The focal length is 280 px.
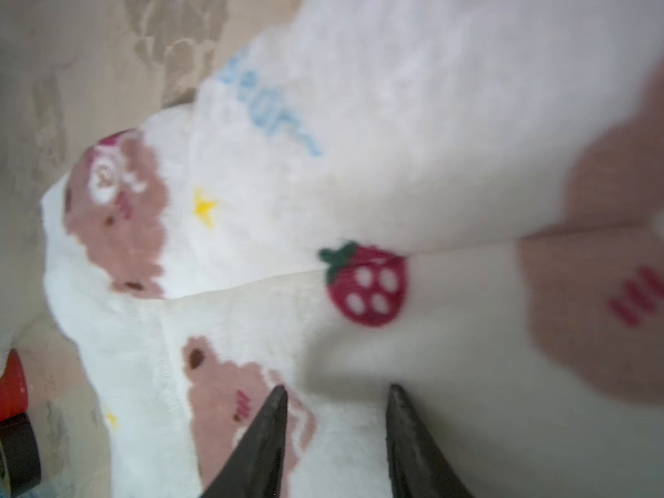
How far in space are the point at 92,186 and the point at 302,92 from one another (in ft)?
0.385

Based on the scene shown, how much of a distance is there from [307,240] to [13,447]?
1.975 ft

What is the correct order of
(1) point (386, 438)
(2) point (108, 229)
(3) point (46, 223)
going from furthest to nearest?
(3) point (46, 223) > (2) point (108, 229) > (1) point (386, 438)

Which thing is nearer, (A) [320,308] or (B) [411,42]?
(B) [411,42]

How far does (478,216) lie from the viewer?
0.074 meters

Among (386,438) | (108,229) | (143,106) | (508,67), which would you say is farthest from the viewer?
(143,106)

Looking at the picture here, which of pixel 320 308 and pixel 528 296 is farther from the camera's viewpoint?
pixel 320 308

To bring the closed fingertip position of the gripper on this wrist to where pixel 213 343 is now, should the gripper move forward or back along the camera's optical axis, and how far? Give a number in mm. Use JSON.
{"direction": "forward", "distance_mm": 35}

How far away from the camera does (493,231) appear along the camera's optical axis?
0.075m

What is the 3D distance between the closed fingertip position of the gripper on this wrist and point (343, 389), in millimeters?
7

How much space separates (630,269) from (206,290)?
5.51 inches

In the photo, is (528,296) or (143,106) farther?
(143,106)

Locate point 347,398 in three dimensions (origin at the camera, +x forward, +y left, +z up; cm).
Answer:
(10.3, -0.6, -5.1)

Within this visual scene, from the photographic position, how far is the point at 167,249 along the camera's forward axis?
0.117 m

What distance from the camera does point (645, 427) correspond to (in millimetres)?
67

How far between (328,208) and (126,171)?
0.311 feet

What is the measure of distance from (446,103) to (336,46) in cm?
3.3

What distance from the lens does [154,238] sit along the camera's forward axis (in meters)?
0.118

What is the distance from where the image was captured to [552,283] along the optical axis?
71mm

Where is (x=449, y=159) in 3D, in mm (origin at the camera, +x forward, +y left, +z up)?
(70, -30, 21)

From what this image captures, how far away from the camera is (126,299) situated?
147mm

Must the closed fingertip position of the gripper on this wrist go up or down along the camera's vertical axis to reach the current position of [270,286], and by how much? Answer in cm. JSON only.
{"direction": "up", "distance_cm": 3.6}

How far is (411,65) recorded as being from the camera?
2.67 inches

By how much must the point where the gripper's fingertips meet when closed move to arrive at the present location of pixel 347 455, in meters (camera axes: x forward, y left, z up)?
(0.010, -0.003, -0.022)

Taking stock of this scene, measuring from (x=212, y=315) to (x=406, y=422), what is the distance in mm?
93

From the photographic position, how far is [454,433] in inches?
3.42

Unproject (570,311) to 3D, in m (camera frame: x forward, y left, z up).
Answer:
(0.070, -0.060, -0.015)
